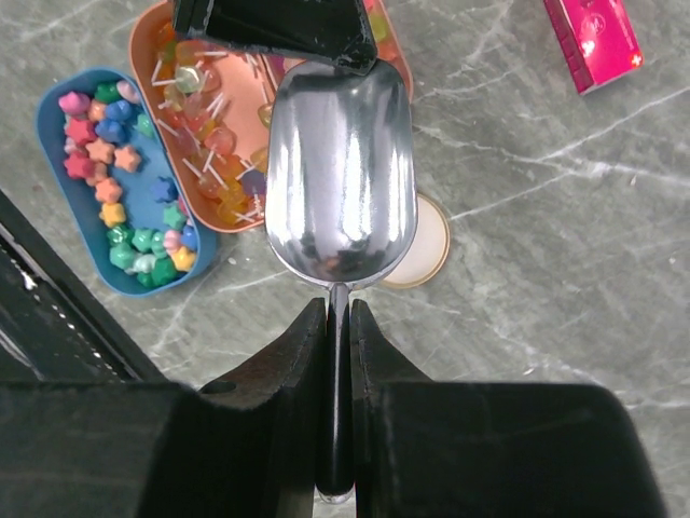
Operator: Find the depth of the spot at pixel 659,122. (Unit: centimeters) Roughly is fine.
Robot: 35
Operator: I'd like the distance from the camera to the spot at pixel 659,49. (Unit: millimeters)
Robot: 338
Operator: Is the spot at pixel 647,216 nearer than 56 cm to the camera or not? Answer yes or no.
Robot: Yes
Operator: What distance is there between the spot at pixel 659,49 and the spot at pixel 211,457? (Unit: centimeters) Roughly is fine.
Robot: 44
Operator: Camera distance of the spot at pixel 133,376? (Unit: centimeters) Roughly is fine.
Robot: 44
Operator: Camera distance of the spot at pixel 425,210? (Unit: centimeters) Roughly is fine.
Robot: 37
